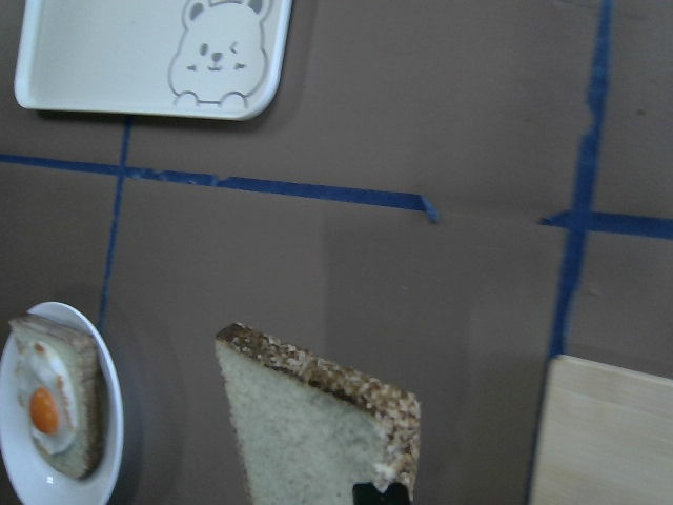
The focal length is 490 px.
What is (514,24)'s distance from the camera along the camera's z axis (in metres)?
0.285

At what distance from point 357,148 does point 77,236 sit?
12.80 inches

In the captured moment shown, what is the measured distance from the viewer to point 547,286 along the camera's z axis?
10.49 inches

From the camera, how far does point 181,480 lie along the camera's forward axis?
39.4cm

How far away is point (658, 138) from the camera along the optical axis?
9.67 inches

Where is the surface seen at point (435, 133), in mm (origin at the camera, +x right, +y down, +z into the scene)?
(61, -74, 305)

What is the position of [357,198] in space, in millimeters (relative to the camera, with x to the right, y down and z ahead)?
(13, -36, 330)

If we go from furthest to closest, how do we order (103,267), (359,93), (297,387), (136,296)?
(103,267) → (136,296) → (359,93) → (297,387)

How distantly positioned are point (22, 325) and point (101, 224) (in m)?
0.114

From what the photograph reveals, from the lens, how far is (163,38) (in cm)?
44.1

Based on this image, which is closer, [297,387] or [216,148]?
[297,387]

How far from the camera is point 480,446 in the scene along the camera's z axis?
0.277 metres

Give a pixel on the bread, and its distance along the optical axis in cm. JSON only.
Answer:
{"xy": [305, 432], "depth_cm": 15.5}

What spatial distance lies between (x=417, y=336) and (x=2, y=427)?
430 mm

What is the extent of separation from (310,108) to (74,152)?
0.967 feet

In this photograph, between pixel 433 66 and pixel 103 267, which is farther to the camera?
pixel 103 267

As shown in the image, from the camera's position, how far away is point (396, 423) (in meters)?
0.139

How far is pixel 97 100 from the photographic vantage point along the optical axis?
48.2 centimetres
